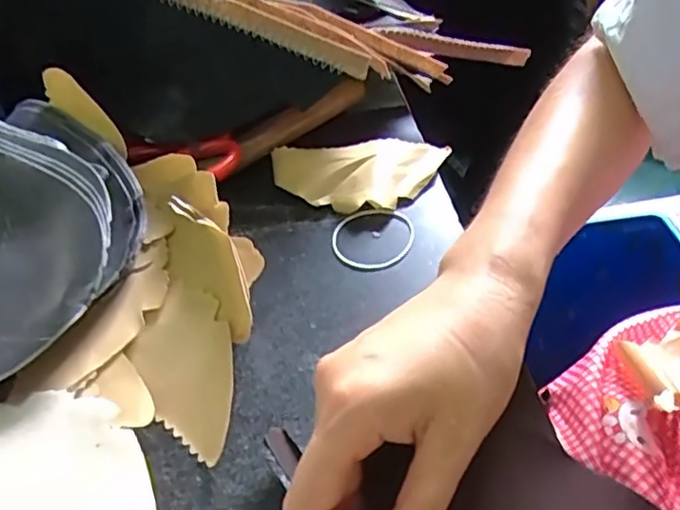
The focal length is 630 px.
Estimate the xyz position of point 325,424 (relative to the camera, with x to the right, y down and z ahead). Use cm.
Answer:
(-0.5, 6.3, 23.4)

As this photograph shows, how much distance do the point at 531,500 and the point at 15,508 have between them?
8.66 inches

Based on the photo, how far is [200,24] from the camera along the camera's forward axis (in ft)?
1.497

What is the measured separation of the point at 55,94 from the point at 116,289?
0.490ft

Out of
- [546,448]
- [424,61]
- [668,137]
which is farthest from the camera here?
[424,61]

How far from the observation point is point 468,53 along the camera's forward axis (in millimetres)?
559

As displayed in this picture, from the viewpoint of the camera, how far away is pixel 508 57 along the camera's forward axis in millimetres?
579

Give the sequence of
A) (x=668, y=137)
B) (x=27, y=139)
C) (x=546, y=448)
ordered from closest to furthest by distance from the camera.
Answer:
1. (x=546, y=448)
2. (x=668, y=137)
3. (x=27, y=139)

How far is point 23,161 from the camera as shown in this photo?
0.380 meters

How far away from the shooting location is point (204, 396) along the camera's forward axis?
1.071ft

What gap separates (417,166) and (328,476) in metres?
0.277

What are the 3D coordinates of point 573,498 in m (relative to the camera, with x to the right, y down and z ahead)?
(0.097, 0.101, 0.256)

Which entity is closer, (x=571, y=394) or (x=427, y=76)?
(x=571, y=394)

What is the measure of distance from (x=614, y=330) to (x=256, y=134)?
300 millimetres

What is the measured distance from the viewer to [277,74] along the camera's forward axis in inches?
17.38

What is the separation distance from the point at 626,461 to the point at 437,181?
21.8 cm

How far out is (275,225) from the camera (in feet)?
1.421

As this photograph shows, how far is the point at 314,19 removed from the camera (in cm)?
45.4

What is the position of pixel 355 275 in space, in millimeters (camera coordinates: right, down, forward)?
(10, 13, 391)

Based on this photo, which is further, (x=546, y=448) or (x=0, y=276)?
(x=0, y=276)

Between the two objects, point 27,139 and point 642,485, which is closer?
point 642,485

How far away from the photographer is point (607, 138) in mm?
341

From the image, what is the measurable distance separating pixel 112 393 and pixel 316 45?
257 millimetres
